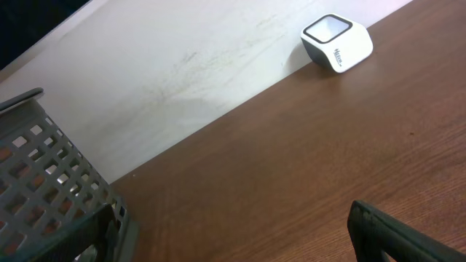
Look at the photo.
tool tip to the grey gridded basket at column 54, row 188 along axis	19.9 cm.
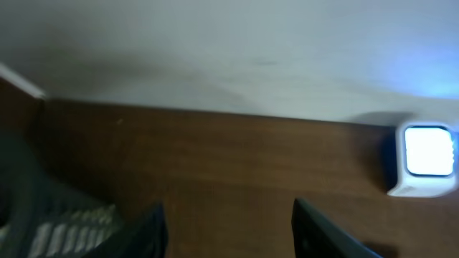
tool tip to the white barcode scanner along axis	26.7 cm.
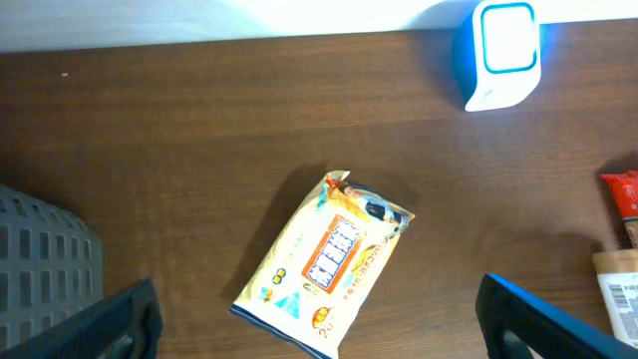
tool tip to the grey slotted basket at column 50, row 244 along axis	17.4 cm.
